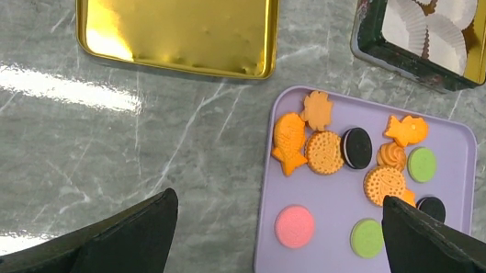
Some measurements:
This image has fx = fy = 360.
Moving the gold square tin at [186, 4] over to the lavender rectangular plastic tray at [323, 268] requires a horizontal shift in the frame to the right.
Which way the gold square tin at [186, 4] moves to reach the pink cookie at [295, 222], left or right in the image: right.
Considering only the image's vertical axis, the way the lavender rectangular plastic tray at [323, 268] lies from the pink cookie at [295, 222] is down.
